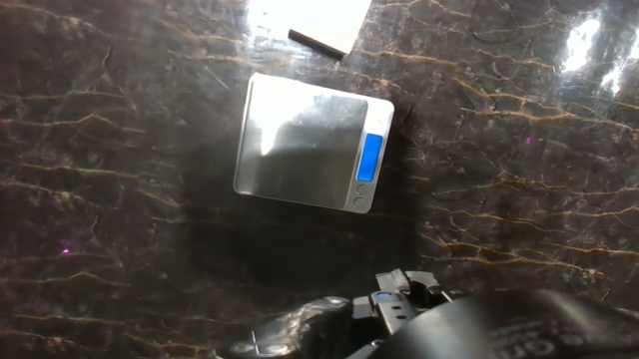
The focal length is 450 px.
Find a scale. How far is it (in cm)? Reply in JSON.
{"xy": [315, 142], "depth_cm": 39.9}
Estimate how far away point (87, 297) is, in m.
0.42
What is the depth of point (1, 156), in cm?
38.3
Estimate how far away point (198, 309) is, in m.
0.44
